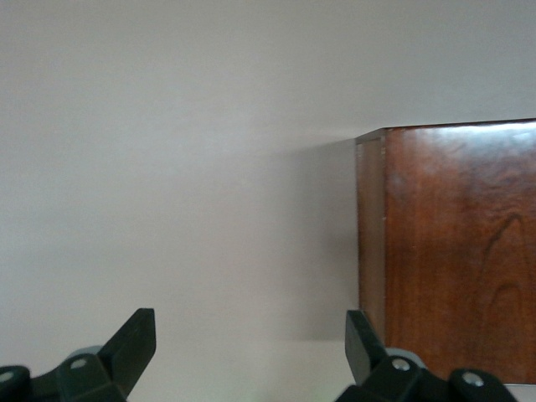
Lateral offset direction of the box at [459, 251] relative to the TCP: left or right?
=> Right
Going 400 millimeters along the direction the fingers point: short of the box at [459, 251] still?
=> No
